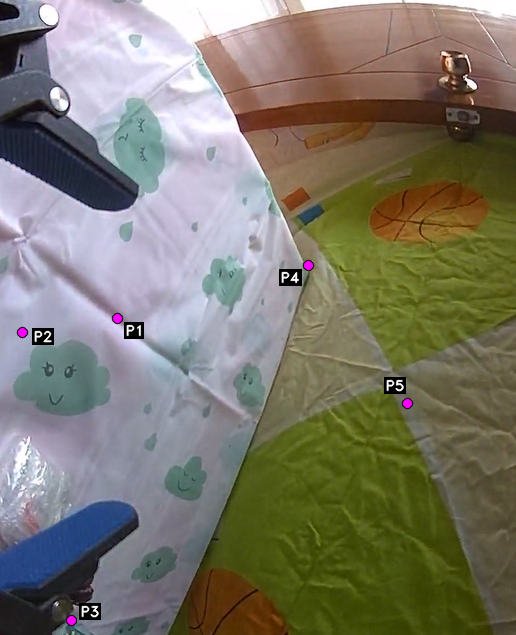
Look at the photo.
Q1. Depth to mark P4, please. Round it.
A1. 19 inches

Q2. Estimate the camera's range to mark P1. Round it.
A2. 8 inches

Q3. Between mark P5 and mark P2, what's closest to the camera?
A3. mark P2

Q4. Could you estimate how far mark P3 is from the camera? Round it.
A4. 7 inches

